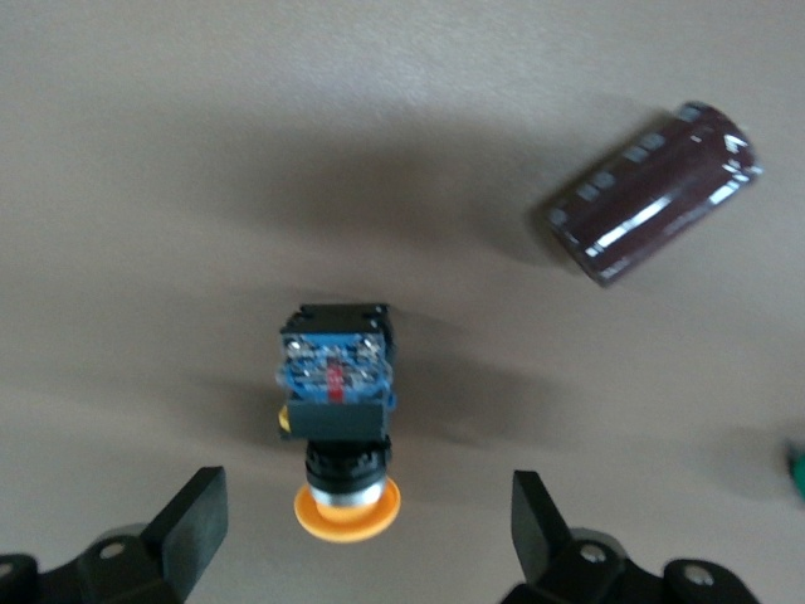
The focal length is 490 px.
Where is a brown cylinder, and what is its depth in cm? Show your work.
Position in the image: (686, 166)
Edge pixels: (625, 150), (683, 231)
Size in pixels = √((683 - 625)² + (231 - 150)²) = 100 px
True size ≈ 2.8 cm
Depth = focal length · true size / size in pixels = 490 · 2.8 / 100 = 13.7 cm
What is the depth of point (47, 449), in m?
0.201
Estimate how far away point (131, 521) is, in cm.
21.4
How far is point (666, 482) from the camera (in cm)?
19.7
